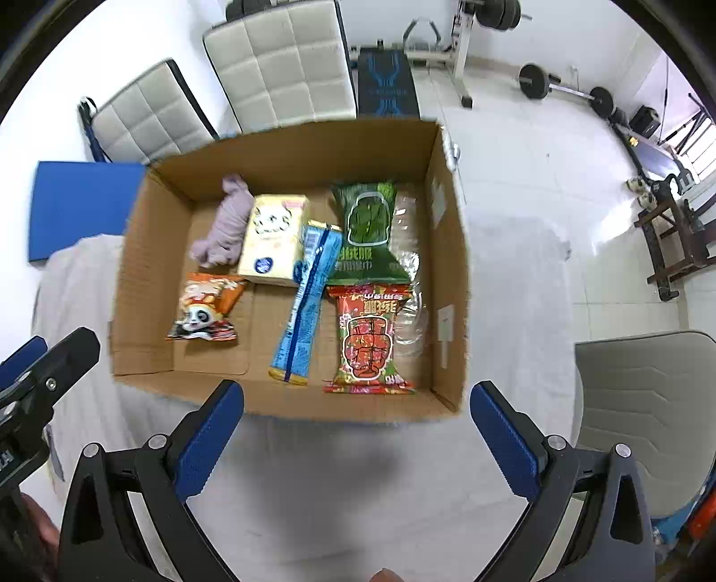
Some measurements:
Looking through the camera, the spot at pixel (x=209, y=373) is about 281 millimetres away.
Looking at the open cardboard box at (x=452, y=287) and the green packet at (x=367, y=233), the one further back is the green packet.
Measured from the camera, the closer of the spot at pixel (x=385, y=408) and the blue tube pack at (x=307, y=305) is the spot at pixel (x=385, y=408).
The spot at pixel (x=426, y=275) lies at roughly 274 millimetres from the camera.
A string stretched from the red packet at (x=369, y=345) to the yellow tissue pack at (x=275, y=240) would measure 136 millimetres.
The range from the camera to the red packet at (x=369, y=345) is 253 millimetres.
